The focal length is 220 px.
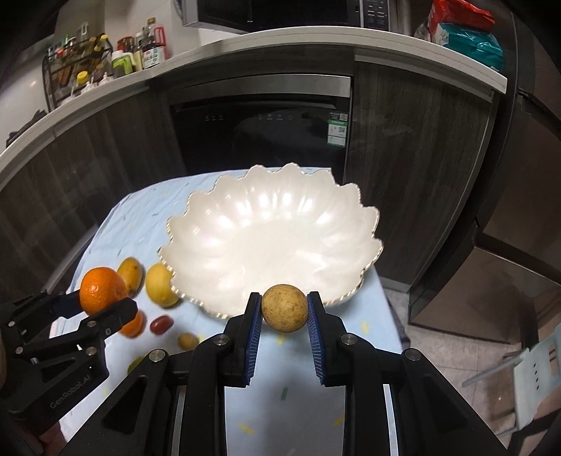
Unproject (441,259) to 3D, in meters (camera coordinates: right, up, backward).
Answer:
(0.474, -0.053, -0.523)

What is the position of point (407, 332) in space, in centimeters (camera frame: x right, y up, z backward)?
(45.6, -33.6, -65.3)

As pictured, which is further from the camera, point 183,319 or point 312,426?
point 183,319

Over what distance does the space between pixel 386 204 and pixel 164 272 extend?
532 millimetres

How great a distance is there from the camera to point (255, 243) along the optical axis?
1.056ft

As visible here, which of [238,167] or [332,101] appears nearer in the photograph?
[332,101]

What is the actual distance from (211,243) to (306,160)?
0.355 meters

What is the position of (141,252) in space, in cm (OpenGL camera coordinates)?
(-25.4, -2.0, -32.7)

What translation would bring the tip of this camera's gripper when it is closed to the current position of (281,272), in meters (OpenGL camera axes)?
(-0.004, -0.004, -0.153)

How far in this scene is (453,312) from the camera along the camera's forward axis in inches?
20.05

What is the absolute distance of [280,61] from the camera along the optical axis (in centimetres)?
36.5

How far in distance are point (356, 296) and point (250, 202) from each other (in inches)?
8.98

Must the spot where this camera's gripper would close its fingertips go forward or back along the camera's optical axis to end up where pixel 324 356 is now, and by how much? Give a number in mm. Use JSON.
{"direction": "back", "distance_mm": 61}

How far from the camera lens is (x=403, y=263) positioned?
2.109 ft

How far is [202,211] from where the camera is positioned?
0.328 metres

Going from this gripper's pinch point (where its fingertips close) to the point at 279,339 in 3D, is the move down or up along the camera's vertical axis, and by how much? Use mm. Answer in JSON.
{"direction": "down", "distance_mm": 73}

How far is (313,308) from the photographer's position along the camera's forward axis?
100 millimetres

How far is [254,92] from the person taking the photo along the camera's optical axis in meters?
0.445

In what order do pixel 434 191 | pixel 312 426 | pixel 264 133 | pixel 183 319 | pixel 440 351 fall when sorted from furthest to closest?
1. pixel 440 351
2. pixel 264 133
3. pixel 434 191
4. pixel 183 319
5. pixel 312 426

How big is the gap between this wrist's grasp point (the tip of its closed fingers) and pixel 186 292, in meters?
0.128

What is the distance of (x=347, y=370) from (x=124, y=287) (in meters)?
0.166

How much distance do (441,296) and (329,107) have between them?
1.937 ft

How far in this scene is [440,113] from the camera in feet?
0.994

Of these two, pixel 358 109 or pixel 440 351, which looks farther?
pixel 440 351

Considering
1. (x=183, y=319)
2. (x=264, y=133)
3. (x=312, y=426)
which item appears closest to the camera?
(x=312, y=426)

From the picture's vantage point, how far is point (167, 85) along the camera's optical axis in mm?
494

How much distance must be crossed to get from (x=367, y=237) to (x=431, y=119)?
336 millimetres
